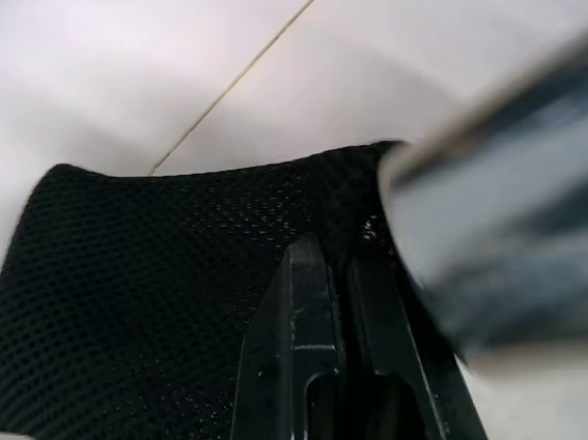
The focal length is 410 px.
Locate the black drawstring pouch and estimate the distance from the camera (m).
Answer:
[167,284], 0.125 m

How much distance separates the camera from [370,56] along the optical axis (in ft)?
0.65

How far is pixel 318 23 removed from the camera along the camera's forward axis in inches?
8.04

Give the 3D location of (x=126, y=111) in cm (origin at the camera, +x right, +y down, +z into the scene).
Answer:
(-7.6, -4.9, 18.4)

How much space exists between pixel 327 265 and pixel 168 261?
72mm

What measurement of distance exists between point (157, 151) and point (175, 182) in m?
0.04

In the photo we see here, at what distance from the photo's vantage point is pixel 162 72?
0.19 m

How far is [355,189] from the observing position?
0.270ft

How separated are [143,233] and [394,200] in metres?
0.10

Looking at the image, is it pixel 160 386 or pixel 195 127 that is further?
pixel 195 127

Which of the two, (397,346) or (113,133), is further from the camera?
(113,133)

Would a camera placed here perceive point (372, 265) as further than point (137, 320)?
No

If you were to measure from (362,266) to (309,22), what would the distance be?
6.72 inches

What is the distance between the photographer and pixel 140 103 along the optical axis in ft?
0.61

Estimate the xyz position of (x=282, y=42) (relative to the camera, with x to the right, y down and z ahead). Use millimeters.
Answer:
(-5, -87, 200)

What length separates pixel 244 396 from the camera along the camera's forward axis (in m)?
0.06

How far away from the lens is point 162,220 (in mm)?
137

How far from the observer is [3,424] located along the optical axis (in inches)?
4.94
